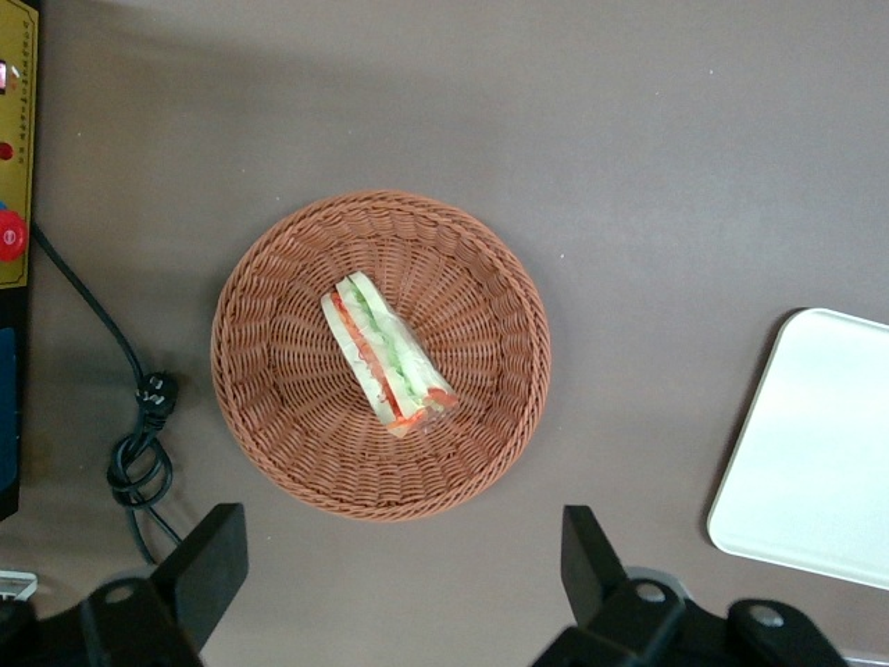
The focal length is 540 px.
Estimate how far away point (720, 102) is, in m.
0.48
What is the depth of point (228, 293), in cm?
45.2
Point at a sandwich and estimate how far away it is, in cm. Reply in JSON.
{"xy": [409, 395], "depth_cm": 40.5}
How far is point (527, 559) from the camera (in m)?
0.57
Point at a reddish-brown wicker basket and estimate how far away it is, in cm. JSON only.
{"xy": [297, 413], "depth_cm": 51.7}
